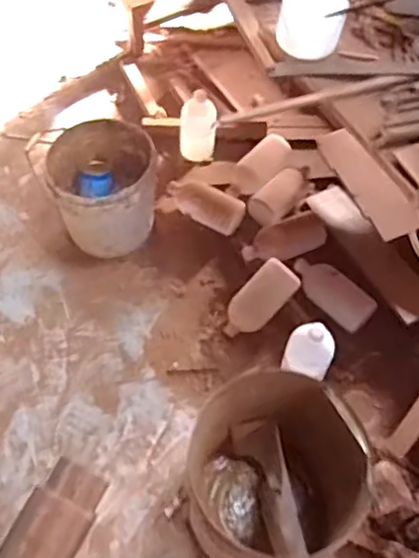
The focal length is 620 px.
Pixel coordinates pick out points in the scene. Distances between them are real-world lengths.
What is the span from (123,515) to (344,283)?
701 mm

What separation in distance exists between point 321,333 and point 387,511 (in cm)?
36.0

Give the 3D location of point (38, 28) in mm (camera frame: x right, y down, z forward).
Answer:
(-576, -843, 2034)

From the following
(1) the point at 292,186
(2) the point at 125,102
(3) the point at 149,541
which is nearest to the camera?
(3) the point at 149,541

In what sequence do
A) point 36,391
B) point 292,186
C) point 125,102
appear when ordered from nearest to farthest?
point 36,391, point 292,186, point 125,102

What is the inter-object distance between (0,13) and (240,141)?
3.120 ft

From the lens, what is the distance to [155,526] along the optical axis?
1.273 meters

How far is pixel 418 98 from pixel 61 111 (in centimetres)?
118.1

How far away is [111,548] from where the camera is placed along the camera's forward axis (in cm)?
123.6

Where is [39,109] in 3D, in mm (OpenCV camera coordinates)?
(-490, -489, 1755)

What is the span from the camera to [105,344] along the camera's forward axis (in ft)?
4.783

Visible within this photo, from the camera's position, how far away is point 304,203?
1.644 meters

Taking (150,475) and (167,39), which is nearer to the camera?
(150,475)

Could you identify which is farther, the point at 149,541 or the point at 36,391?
the point at 36,391

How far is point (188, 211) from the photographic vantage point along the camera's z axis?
1.598 m

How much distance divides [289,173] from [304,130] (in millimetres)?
264

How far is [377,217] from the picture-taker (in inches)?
55.41

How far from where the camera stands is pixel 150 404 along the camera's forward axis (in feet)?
4.546

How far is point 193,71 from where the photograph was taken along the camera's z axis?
6.147 feet

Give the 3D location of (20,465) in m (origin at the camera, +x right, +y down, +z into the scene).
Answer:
(-0.396, 0.389, 1.317)

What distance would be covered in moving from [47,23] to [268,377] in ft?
5.157

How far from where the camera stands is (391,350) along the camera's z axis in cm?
140.3

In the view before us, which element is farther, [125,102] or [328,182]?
[125,102]
